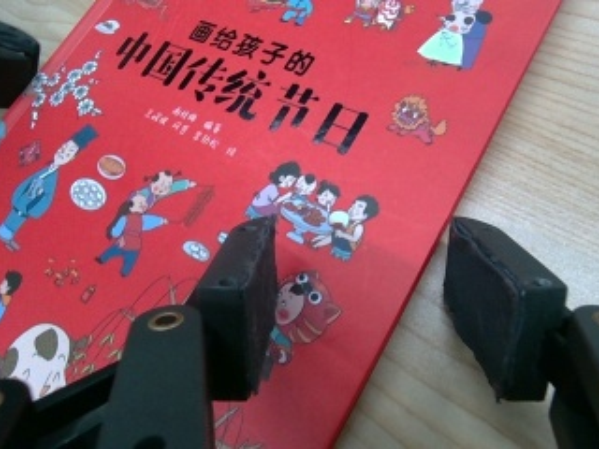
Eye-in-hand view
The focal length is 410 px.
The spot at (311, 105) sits 12.6 centimeters from the camera.
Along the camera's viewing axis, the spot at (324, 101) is 12.5 centimeters out.
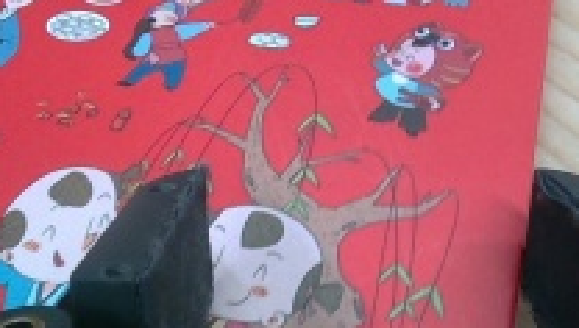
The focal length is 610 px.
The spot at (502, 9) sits 12.6 centimeters from the camera.
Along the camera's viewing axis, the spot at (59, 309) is 6.5 centimeters out.
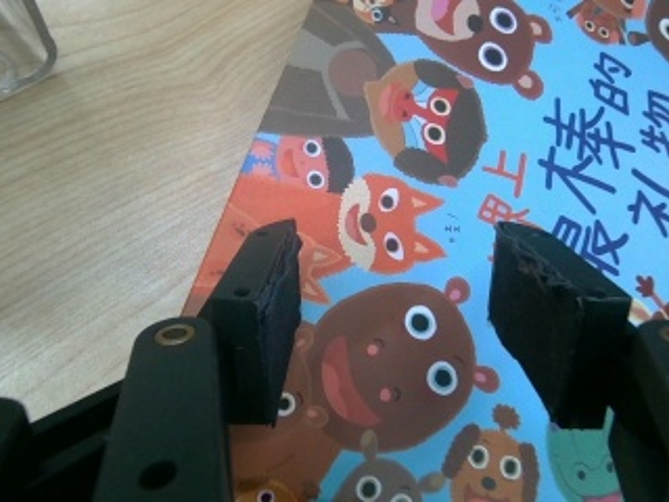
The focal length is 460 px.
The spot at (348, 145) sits 13.5 centimeters from the camera.
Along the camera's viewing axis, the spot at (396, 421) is 11.7 centimeters out.
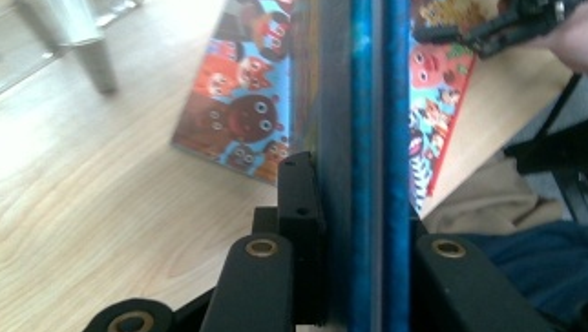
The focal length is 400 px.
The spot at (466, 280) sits 6.5 centimeters from the camera.
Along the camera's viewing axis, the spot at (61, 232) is 31.9 centimeters out.
